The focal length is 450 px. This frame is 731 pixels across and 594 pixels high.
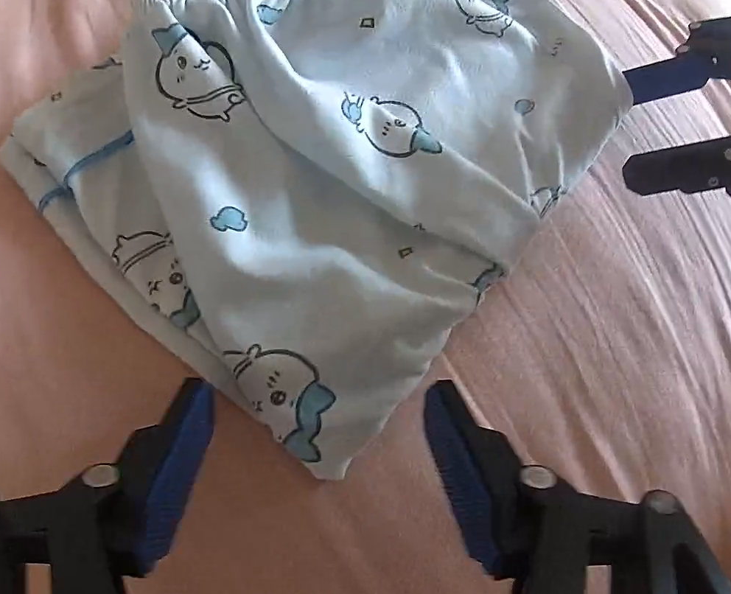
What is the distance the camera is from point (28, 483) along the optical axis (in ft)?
0.358

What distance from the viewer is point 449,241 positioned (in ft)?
0.434

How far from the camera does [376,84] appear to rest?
0.139m

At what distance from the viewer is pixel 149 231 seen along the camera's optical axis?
4.95 inches

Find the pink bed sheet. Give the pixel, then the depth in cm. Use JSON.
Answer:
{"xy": [619, 368], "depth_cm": 14.2}

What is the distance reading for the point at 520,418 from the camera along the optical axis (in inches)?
5.36

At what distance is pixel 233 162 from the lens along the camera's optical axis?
12.1 cm

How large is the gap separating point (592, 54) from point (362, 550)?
0.200 metres

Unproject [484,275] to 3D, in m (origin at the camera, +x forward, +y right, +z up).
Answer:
(0.132, 0.036, 0.006)

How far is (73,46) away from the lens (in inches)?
5.51

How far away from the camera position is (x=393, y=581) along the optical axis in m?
0.123

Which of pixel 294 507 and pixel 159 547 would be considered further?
pixel 294 507

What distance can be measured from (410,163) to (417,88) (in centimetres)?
3.3

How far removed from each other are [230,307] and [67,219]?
0.069 meters

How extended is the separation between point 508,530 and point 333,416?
6.0 cm

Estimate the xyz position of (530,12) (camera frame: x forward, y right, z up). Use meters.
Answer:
(0.159, 0.075, 0.120)
